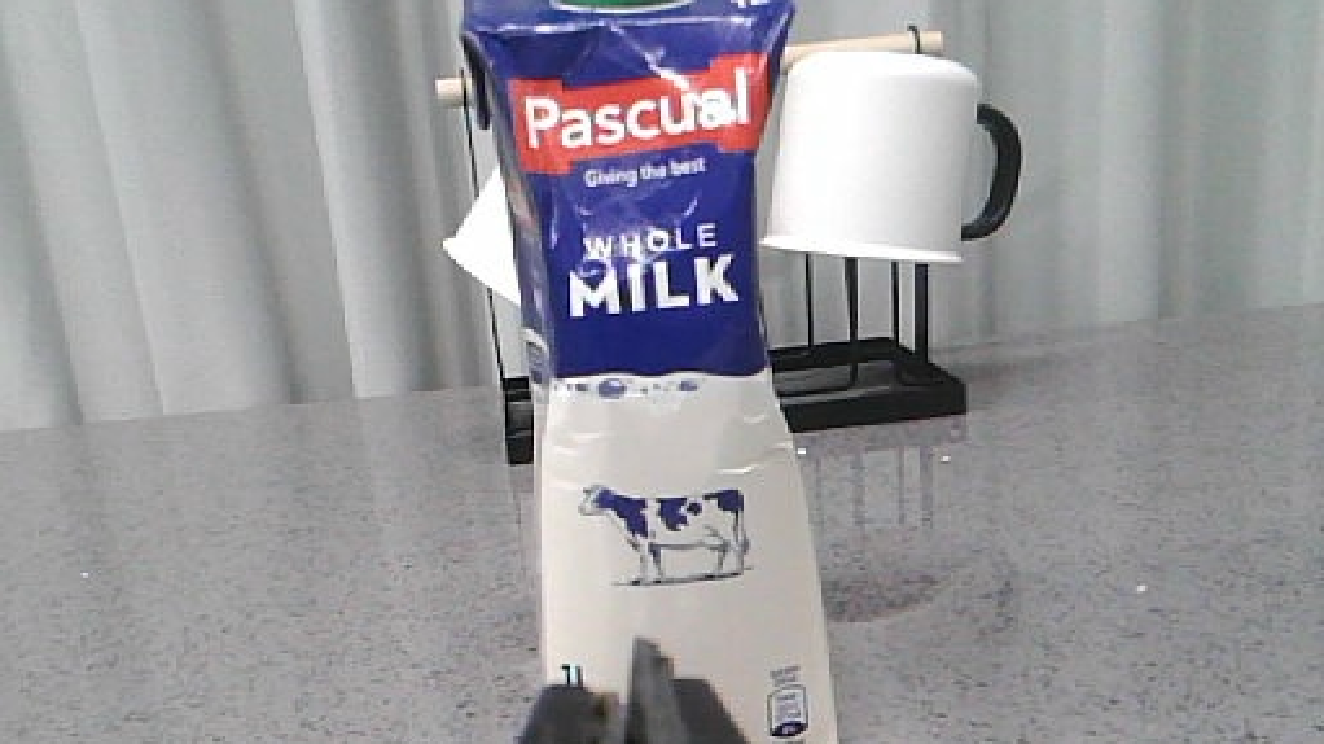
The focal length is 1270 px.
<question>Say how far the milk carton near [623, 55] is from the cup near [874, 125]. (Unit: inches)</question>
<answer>The vector from the milk carton near [623, 55] to the cup near [874, 125] has a length of 11.8 inches.</answer>
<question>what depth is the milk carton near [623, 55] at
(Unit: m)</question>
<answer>Looking through the camera, the milk carton near [623, 55] is about 0.268 metres away.</answer>
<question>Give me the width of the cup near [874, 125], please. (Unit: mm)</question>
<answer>The width across the cup near [874, 125] works out to 83 millimetres.</answer>
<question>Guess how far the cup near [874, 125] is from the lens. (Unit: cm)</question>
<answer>In camera coordinates, the cup near [874, 125] has a depth of 54.2 centimetres.</answer>
